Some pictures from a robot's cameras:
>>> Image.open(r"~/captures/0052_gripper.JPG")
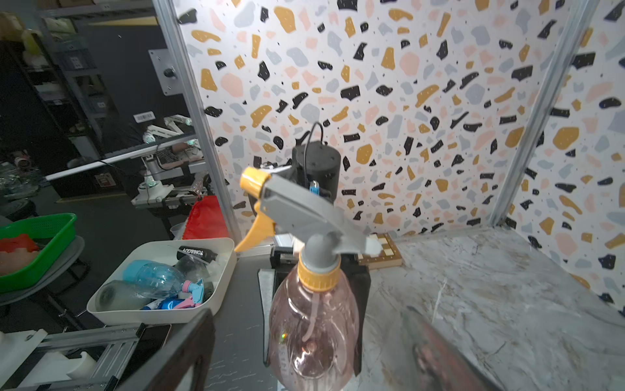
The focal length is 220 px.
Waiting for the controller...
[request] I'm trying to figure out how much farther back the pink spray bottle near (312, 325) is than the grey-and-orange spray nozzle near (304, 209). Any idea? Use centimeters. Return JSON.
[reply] {"result_cm": 2.9}
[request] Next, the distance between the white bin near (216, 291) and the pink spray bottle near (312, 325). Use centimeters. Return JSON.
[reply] {"result_cm": 54.2}
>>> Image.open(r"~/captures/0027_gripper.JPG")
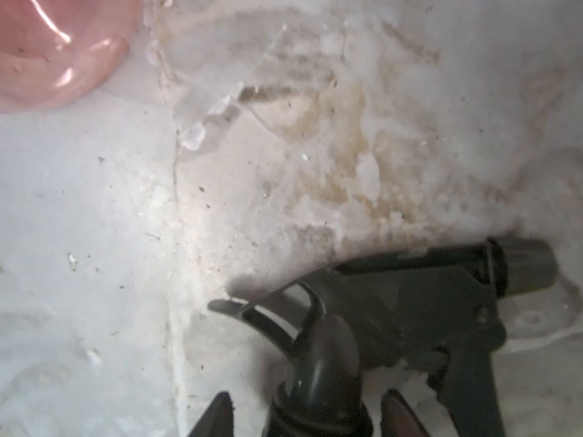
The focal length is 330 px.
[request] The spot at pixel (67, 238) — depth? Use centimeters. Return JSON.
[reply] {"result_cm": 11.1}
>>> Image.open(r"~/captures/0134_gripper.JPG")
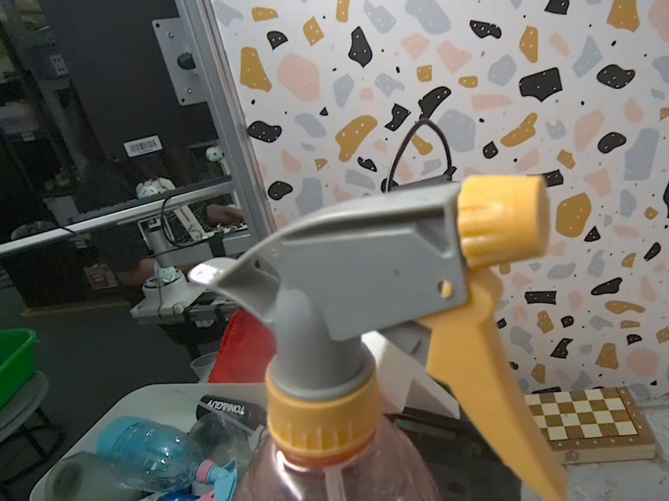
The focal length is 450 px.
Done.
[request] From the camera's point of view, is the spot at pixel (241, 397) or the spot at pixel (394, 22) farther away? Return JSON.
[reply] {"result": "spot at pixel (241, 397)"}
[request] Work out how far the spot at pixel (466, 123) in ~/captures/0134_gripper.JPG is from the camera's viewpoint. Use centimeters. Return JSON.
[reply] {"result_cm": 63.5}
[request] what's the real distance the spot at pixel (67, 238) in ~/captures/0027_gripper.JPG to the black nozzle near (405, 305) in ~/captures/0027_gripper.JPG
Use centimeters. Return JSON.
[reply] {"result_cm": 10.6}
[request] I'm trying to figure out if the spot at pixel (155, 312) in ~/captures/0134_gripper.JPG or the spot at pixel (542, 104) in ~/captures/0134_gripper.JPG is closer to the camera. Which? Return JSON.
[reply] {"result": "spot at pixel (542, 104) in ~/captures/0134_gripper.JPG"}
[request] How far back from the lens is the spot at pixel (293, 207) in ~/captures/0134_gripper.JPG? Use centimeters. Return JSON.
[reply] {"result_cm": 73.5}
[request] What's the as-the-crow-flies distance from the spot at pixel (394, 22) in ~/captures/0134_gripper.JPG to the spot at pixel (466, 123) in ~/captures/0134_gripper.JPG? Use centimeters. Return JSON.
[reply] {"result_cm": 15.4}
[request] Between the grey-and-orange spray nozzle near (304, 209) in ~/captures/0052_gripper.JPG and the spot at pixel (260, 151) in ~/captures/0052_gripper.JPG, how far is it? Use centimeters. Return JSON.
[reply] {"result_cm": 60.1}
